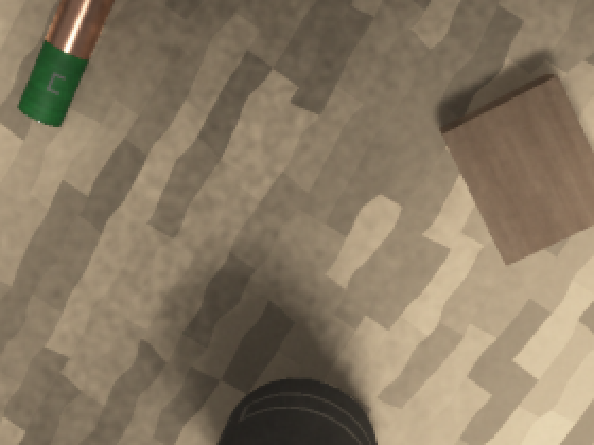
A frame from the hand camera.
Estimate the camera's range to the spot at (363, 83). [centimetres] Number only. 28.0
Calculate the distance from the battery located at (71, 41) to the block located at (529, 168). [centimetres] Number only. 14.0
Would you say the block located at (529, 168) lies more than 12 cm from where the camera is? yes
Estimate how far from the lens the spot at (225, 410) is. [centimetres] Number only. 30.5
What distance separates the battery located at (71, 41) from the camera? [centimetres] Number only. 27.3
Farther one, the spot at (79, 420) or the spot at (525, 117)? spot at (79, 420)
